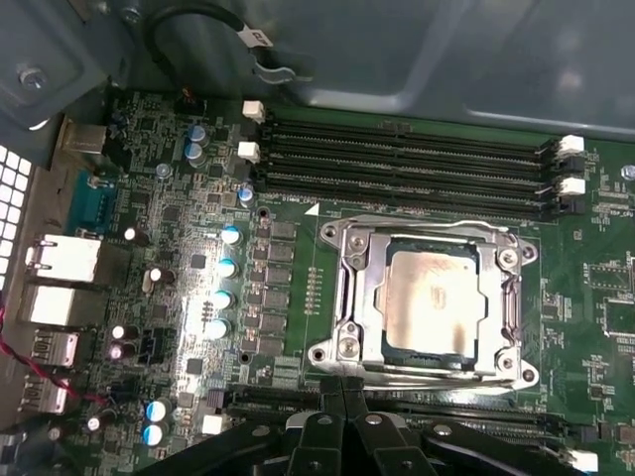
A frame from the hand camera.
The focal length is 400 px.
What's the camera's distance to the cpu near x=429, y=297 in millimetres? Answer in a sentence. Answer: The camera is 172 millimeters from the cpu near x=429, y=297.
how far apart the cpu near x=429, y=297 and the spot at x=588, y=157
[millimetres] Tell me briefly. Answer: About 113 millimeters, straight-line.
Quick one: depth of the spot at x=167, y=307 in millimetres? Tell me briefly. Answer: About 176 millimeters.
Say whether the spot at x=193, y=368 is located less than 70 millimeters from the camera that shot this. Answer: No.
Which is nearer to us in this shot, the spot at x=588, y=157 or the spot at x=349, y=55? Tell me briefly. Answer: The spot at x=349, y=55.
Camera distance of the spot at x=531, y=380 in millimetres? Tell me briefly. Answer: Depth: 173 millimeters.
